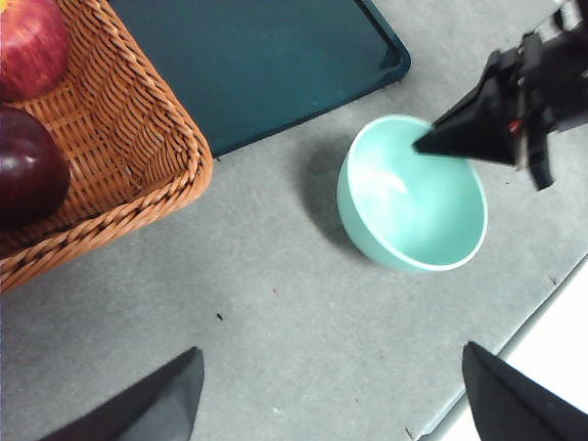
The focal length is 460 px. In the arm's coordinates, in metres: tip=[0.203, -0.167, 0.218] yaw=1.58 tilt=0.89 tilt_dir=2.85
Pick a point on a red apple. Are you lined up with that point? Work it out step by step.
Red apple: pixel (35, 174)
Where the gripper would land, going straight down: (228, 433)
Error right in the picture ≈ -0.122 m
Error up in the picture ≈ 0.114 m
Picture right, in the arm's axes = (cos(yaw), sin(yaw)) = (cos(1.58), sin(1.58)) = (-0.009, 1.000)
Picture up, in the arm's axes = (-sin(yaw), cos(yaw)) = (-1.000, -0.009)
Move = error right × picture right + error up × picture up = -0.122 × (-0.009, 1.000) + 0.114 × (-1.000, -0.009) = (-0.113, -0.123) m
New position = tip + move = (0.203, -0.167) + (-0.113, -0.123) = (0.090, -0.290) m
Length of the move = √((-0.113)² + (-0.123)²) = 0.167 m
Lined up (within 0.02 m)? 0.167 ≥ 0.02, so no
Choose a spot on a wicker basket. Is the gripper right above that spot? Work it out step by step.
Wicker basket: pixel (137, 153)
Where the gripper would land, going straight down: (228, 433)
Error right in the picture ≈ -0.081 m
Error up in the picture ≈ 0.167 m
Picture right, in the arm's axes = (cos(yaw), sin(yaw)) = (cos(1.58), sin(1.58)) = (-0.009, 1.000)
Picture up, in the arm's axes = (-sin(yaw), cos(yaw)) = (-1.000, -0.009)
Move = error right × picture right + error up × picture up = -0.081 × (-0.009, 1.000) + 0.167 × (-1.000, -0.009) = (-0.166, -0.083) m
New position = tip + move = (0.203, -0.167) + (-0.166, -0.083) = (0.037, -0.250) m
Length of the move = √((-0.166)² + (-0.083)²) = 0.186 m
Lined up (within 0.02 m)? 0.186 ≥ 0.02, so no
